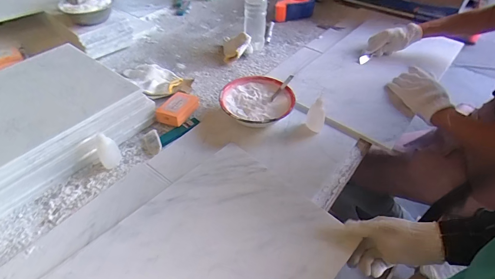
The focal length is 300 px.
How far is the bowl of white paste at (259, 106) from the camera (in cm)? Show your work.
Opposite edges: (218, 101), (295, 101)
Physical size ~ 17.6 cm
Size in pixels = 295 - 218 = 77 px
Depth = focal length * physical size / size in pixels = 300 * 17.6 / 77 = 68.6 cm
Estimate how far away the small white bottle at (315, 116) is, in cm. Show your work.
Opposite edges: (320, 96), (313, 132)
Physical size ~ 7.9 cm
Size in pixels = sqrt((320 - 313)**2 + (132 - 96)**2) = 37 px
Depth = focal length * physical size / size in pixels = 300 * 7.9 / 37 = 64.1 cm
